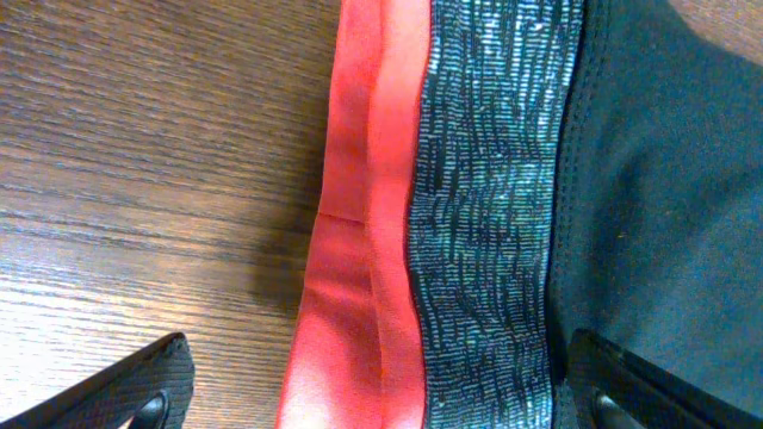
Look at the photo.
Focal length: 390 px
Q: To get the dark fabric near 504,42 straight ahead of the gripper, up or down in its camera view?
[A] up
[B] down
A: A
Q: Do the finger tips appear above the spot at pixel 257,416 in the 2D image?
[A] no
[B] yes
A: B
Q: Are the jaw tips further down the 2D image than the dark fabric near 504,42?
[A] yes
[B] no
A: A
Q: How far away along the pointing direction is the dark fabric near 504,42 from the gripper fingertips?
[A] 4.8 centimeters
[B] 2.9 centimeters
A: A
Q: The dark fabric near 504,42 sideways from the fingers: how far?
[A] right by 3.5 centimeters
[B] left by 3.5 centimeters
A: A
